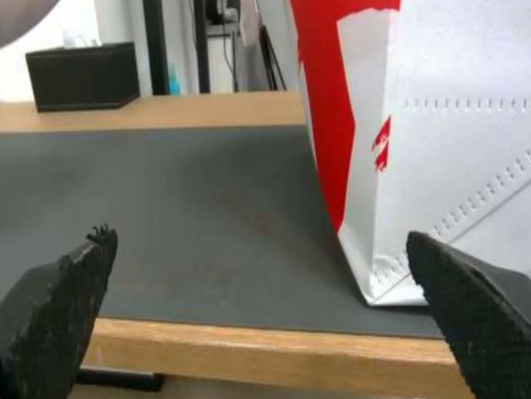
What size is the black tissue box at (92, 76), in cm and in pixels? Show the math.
Real size ≈ 22.9 cm
Endpoints: (31, 82), (137, 73)
Apparent size = √((137 − 31)² + (82 − 73)²) = 106 px
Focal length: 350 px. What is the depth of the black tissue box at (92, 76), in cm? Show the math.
Distance = focal length × real size ÷ apparent size = 350 × 22.9 ÷ 106 = 75.6 cm
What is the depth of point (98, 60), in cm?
73.2
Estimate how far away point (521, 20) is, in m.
0.185
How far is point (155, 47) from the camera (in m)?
0.959
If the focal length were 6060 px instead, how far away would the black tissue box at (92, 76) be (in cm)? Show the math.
Distance = focal length × real size ÷ apparent size = 6060 × 22.9 ÷ 106 = 1309.2 cm
